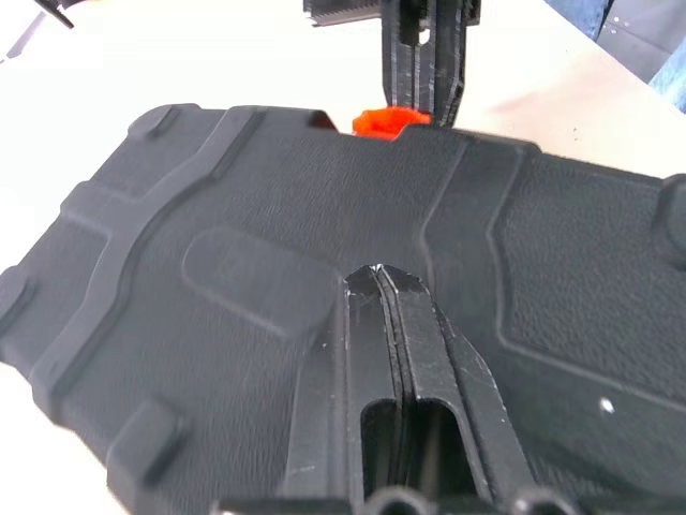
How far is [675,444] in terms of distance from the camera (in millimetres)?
78

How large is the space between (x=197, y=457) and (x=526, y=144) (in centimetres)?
12.1

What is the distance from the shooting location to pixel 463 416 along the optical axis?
57 millimetres

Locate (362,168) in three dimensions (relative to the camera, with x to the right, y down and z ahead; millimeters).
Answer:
(7, -29, 134)

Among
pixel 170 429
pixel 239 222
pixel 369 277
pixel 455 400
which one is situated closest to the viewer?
pixel 455 400

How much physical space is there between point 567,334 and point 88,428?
13.1 cm

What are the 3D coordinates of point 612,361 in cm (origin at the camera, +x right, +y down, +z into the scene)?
(5.7, 2.1, 8.8)

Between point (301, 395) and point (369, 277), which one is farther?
point (369, 277)

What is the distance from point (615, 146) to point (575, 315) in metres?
0.107

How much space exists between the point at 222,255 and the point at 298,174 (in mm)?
37

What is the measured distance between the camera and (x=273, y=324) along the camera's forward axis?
11.3 cm

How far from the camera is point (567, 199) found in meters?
0.110

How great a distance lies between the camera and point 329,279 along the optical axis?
0.116 metres

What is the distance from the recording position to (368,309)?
7.3cm

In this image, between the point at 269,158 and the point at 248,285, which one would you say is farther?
the point at 269,158

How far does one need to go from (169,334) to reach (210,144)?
8.2 centimetres

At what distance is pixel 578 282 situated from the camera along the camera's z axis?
0.099 metres

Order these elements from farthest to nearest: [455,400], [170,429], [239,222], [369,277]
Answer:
[239,222]
[170,429]
[369,277]
[455,400]

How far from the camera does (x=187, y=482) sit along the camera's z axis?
9.9 centimetres

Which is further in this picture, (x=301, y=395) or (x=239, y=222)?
(x=239, y=222)

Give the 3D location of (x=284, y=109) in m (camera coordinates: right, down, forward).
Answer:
(-0.022, -0.059, 0.167)

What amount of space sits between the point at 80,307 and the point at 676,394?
0.172 m

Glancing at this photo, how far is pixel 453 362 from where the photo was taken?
65 mm
